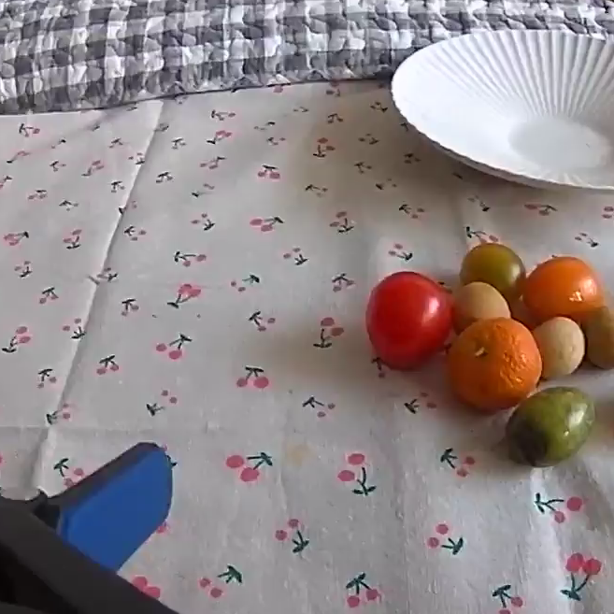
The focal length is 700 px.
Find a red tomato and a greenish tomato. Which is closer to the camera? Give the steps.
Red tomato: at (407, 319), depth ≈ 28.0 cm
Greenish tomato: at (493, 269), depth ≈ 31.4 cm
Comparison: 28.0 < 31.4
Answer: red tomato
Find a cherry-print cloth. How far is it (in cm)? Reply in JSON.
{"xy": [52, 314], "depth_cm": 32.0}
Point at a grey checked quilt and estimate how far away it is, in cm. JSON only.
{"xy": [221, 6], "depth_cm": 49.8}
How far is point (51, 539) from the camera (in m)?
0.08
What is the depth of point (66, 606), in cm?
6.7
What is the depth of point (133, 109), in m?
0.48
